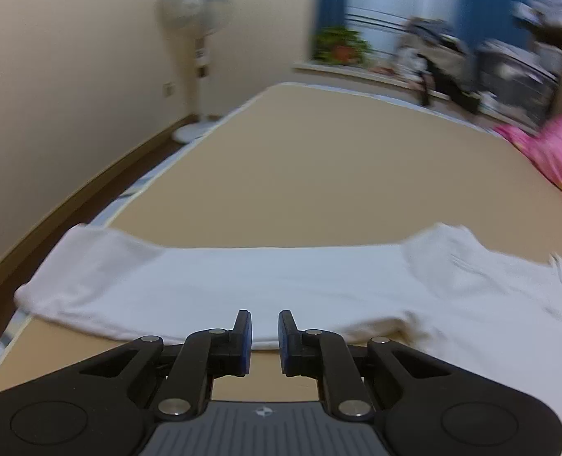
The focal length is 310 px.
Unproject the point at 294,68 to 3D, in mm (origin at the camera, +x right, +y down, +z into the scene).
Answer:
(98, -1046, 1831)

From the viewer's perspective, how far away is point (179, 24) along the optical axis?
1.47 m

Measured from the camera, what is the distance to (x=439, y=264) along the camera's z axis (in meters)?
0.35

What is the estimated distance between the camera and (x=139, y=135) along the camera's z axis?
5.446 feet

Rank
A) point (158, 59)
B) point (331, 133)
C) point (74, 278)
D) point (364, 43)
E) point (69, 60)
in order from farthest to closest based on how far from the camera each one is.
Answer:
point (364, 43)
point (158, 59)
point (69, 60)
point (331, 133)
point (74, 278)

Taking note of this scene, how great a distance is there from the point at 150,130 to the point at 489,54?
2.52 metres

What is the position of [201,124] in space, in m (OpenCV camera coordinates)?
(-0.548, -0.723, 2.013)

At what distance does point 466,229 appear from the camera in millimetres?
445

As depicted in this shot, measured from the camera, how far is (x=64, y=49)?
0.96m

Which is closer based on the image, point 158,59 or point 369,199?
point 369,199

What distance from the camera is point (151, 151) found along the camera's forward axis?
5.965 ft

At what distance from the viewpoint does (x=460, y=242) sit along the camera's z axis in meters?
0.38

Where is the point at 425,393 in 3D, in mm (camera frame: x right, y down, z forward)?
(35, 39, 60)

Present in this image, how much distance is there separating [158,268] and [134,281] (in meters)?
0.03

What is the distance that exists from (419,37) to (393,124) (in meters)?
1.43

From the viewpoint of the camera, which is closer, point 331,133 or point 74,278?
point 74,278

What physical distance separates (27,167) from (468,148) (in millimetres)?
1749

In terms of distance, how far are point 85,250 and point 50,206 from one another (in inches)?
48.73

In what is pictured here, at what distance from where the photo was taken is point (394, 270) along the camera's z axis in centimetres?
35.4

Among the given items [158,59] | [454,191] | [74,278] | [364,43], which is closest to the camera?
[74,278]

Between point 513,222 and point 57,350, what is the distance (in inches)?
30.49

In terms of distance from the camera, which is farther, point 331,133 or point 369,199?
point 331,133

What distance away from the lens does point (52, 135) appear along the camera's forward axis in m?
1.08
